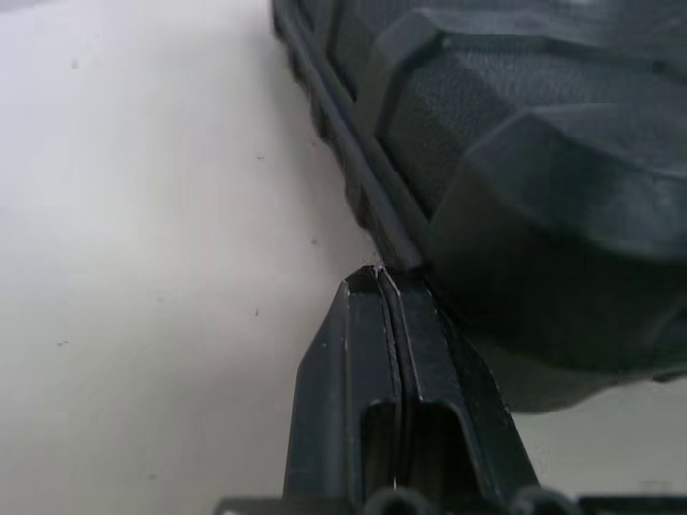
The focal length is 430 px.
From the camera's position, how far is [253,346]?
0.10 metres

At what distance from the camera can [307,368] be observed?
6.4cm

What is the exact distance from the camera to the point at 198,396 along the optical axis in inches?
3.65

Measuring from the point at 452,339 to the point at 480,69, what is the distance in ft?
0.18

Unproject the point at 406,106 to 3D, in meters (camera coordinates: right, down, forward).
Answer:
(0.013, -0.032, 0.088)

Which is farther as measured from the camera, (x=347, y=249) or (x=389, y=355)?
(x=347, y=249)

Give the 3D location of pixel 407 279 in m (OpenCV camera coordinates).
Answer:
(0.012, 0.004, 0.079)

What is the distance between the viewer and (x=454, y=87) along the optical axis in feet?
0.27

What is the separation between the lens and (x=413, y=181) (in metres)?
0.09

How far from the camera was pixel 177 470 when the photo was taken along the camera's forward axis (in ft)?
0.27

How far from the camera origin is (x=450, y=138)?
76 mm

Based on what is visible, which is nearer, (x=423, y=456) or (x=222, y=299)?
(x=423, y=456)

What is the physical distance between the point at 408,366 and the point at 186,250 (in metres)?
0.08

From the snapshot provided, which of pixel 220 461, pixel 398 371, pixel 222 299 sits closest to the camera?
pixel 398 371

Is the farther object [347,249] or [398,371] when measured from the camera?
[347,249]

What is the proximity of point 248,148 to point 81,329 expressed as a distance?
83mm

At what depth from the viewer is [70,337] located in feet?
0.32

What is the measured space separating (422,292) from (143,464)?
0.07m

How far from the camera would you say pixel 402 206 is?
3.62 inches

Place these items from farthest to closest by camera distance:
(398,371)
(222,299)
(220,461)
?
(222,299), (220,461), (398,371)

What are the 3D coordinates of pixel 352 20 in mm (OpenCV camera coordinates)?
(2, -65, 113)

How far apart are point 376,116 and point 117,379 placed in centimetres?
8.3
